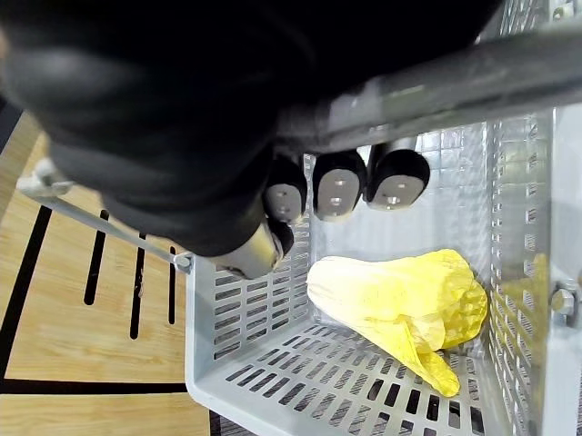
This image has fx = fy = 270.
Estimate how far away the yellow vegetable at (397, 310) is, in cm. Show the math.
True span: about 12.1 cm
Edge pixels: (375, 343), (439, 251)
Span in pixels = sqrt((439 - 375)^2 + (343 - 251)^2) = 112 px
Depth = focal length * true span / span in pixels = 270 * 12.1 / 112 = 29.2 cm
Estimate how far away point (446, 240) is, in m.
0.306
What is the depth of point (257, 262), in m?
0.101
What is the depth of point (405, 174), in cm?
8.7
